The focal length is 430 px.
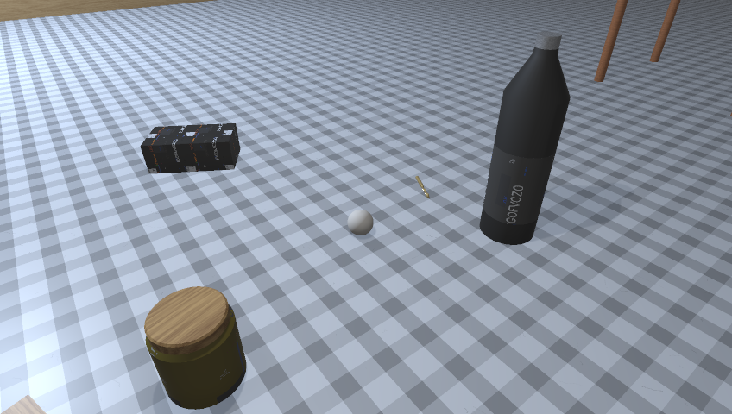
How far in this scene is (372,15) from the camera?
2333mm

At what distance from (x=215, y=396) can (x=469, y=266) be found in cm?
38.5

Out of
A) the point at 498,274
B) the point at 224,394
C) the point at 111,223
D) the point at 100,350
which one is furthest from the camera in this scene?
the point at 111,223

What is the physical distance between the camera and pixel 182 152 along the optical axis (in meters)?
0.864

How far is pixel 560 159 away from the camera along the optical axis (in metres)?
0.931

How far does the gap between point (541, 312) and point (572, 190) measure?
35.1cm

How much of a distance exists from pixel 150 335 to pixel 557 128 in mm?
548

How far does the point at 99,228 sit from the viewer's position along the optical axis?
72.6 centimetres

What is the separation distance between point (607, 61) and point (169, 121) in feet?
4.275

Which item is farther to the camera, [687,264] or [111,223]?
[111,223]

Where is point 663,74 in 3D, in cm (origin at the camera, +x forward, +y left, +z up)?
(144.0, -99.7, 44.4)

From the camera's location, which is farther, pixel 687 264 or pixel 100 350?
pixel 687 264

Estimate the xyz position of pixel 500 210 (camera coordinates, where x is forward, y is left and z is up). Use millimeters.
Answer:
(664, -207, -6)

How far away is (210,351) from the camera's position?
1.370 feet

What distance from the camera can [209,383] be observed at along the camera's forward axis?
17.15 inches

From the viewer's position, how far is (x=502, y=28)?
2.065 metres

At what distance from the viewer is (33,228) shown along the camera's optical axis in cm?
72.8

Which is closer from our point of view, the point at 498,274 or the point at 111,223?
the point at 498,274

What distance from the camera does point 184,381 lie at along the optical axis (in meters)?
0.424

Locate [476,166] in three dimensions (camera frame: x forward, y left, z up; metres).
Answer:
(0.909, -0.235, 0.087)

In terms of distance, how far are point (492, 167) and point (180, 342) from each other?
482 mm

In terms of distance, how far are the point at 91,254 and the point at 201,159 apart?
28.3 centimetres

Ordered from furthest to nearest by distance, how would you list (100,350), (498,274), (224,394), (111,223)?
(111,223), (498,274), (100,350), (224,394)
